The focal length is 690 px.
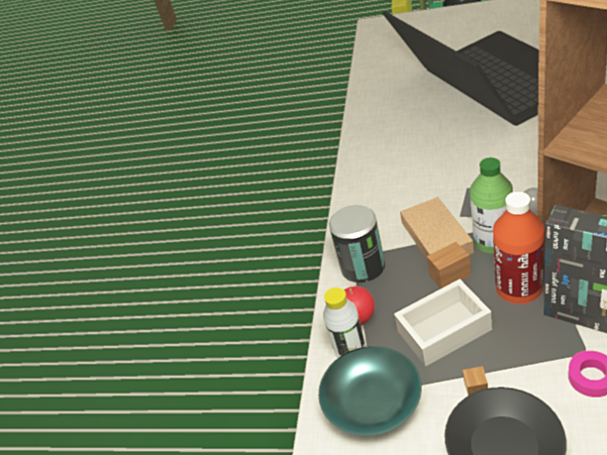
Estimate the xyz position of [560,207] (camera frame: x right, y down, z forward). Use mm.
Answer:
(328, -25, 872)

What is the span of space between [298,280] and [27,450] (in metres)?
0.937

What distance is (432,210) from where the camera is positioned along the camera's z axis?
3.756ft

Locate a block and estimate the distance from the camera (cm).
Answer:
[449,265], 102.6 cm

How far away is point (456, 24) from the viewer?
1.643 meters

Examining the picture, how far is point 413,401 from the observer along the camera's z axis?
90.3 centimetres

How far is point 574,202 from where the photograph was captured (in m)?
1.051

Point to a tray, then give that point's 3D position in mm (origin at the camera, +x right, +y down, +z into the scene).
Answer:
[442,319], at (205, 136, 1009)

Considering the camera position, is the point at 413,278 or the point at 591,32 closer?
the point at 591,32

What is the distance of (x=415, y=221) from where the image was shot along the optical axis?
1.135m

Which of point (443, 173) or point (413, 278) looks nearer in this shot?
point (413, 278)

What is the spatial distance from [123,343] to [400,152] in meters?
1.249

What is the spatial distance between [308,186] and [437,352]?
163.6cm

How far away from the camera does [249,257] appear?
2340 millimetres

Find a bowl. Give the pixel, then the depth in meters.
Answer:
(369, 391), 0.946 meters

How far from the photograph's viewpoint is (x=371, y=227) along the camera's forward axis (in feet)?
3.391

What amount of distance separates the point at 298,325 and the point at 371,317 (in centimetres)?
104.5

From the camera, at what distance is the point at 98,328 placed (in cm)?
225.0

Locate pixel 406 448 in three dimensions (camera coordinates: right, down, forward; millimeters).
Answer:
(133, 284, 880)

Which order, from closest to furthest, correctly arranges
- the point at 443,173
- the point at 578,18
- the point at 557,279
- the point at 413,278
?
the point at 578,18 → the point at 557,279 → the point at 413,278 → the point at 443,173
